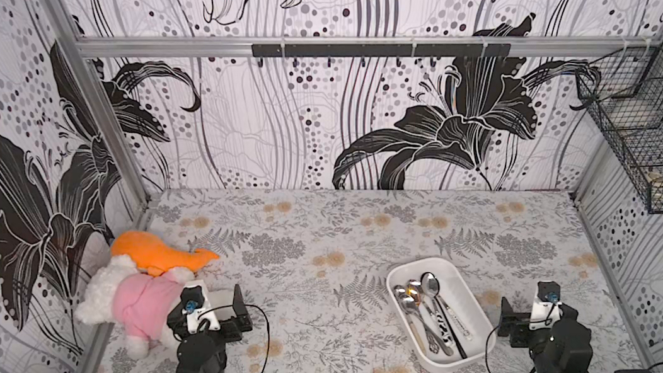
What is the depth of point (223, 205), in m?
1.22
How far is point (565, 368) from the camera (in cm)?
70.8
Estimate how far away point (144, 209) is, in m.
1.26
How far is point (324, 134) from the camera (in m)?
1.14
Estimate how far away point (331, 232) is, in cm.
116.1
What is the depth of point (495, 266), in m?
1.10
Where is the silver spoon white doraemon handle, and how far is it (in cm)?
(405, 300), 99.9 cm
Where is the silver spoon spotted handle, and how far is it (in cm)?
(442, 327), 95.8 cm
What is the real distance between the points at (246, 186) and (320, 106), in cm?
32.2
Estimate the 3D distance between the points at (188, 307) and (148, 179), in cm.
62.5
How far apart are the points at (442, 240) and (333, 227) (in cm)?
27.4
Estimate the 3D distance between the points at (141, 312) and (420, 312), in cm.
57.6
